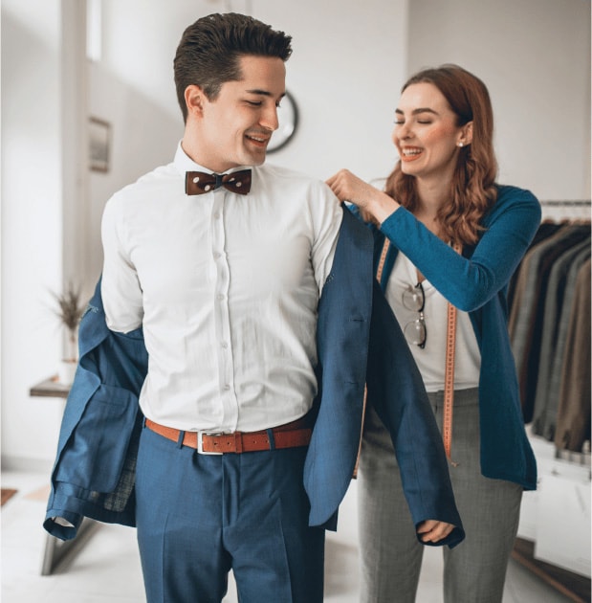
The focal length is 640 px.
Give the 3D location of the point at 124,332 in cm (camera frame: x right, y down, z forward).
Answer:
(-36, 7, 137)

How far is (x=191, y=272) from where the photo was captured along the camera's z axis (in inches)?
47.4

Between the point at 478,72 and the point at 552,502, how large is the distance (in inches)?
121

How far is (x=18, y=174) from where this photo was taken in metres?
3.52

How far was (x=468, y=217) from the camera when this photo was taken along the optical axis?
157 centimetres

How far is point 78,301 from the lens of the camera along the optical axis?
3.64 metres

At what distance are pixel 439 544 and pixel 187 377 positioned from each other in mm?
586

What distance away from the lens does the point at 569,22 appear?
4344 millimetres

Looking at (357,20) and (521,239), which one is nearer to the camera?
(521,239)

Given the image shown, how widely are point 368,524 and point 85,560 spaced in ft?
5.50

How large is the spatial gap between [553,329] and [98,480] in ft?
7.37

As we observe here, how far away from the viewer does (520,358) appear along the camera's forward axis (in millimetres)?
2941

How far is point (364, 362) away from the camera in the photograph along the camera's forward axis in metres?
1.22

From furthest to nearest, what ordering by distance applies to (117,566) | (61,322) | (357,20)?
(357,20) → (61,322) → (117,566)

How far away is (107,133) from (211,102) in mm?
2974

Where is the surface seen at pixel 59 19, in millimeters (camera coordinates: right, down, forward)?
(-1233, -1470, 3363)

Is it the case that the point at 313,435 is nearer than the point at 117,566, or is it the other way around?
the point at 313,435

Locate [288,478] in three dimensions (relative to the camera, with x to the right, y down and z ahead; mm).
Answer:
(-15, 336, 1228)

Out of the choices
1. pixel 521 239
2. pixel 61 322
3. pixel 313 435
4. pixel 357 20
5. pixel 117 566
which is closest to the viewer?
pixel 313 435

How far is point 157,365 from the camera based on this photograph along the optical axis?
4.18 feet

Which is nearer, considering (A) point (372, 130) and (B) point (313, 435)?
(B) point (313, 435)

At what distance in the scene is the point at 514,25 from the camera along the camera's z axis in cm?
439

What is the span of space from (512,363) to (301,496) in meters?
0.61
